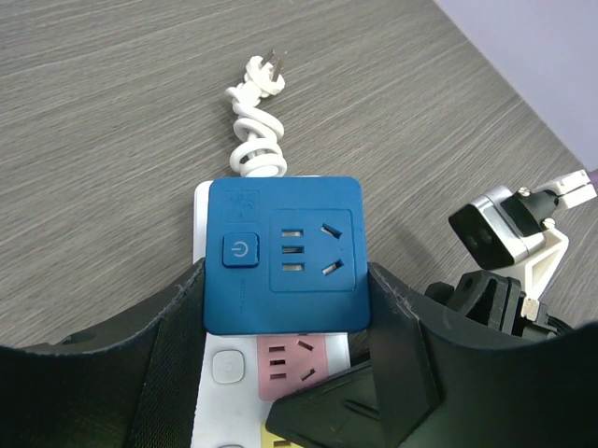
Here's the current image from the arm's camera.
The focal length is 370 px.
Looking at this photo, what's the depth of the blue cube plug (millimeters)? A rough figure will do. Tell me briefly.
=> Roughly 133mm from the viewpoint.
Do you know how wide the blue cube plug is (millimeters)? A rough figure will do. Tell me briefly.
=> About 59mm, judging by the image.
